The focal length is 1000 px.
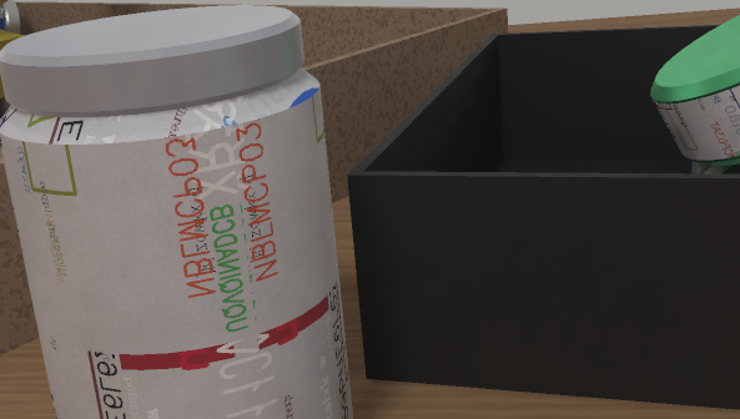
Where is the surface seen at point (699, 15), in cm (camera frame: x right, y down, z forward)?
(32.3, -19.0, 99.7)

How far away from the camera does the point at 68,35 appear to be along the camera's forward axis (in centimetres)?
26.6

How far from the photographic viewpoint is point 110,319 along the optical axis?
24.7 cm

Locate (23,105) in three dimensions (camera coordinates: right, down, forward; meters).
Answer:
(-0.085, -0.026, 0.242)

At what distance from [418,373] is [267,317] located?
104mm

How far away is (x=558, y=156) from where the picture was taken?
1.868 feet

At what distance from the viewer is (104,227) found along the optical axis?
0.238 m

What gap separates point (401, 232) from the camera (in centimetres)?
32.9

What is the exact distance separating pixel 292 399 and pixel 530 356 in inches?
3.83

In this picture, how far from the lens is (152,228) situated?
9.35 inches

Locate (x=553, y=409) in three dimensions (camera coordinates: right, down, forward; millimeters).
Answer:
(58, 64, 324)

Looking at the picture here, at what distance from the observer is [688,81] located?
0.374m

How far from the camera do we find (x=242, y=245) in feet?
0.807

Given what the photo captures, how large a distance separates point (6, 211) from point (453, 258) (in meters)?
0.180

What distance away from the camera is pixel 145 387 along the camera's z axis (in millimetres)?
252
